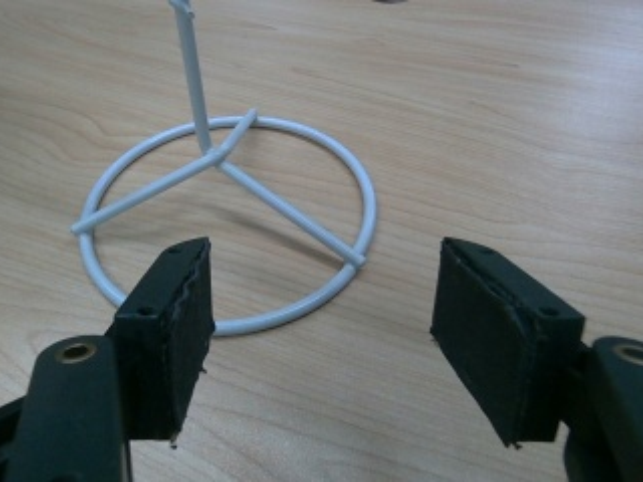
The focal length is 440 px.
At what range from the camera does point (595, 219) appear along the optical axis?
0.683ft

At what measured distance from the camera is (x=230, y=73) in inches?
11.19

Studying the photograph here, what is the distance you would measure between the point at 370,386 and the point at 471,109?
0.185 meters

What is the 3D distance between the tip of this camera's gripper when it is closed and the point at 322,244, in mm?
78

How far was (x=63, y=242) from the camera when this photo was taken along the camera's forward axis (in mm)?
186

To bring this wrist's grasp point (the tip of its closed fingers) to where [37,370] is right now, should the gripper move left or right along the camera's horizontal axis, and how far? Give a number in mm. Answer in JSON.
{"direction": "left", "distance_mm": 40}

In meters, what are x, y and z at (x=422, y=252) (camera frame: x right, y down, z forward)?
(0.043, 0.005, 0.191)

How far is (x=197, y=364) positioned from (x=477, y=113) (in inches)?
9.14

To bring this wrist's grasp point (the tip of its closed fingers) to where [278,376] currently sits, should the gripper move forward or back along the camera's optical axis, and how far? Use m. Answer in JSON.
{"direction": "forward", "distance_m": 0.039}

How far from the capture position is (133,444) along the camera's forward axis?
134 millimetres

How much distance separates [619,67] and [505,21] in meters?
0.090

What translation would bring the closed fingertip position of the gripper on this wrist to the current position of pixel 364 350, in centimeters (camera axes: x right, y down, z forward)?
(1.6, 3.3, 4.8)

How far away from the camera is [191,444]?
0.136 metres

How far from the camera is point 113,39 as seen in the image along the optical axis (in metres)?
0.313

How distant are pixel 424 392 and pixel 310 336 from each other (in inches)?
1.73

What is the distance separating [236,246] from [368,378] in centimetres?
7.9

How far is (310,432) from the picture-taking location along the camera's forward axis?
0.140 metres

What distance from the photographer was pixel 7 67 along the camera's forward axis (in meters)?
0.284

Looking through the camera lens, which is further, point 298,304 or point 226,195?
point 226,195

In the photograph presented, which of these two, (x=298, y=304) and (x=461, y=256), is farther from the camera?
(x=298, y=304)

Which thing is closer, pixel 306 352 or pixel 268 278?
pixel 306 352

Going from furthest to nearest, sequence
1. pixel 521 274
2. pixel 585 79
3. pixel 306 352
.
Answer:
pixel 585 79, pixel 306 352, pixel 521 274

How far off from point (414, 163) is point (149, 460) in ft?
0.584

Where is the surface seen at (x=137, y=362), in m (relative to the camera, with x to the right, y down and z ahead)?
(-0.029, 0.019, 0.067)

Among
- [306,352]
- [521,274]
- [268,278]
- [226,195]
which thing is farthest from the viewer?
[226,195]

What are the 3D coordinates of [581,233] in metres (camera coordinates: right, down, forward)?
(0.115, -0.003, 0.202)

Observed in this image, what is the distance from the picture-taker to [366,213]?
19.9 cm
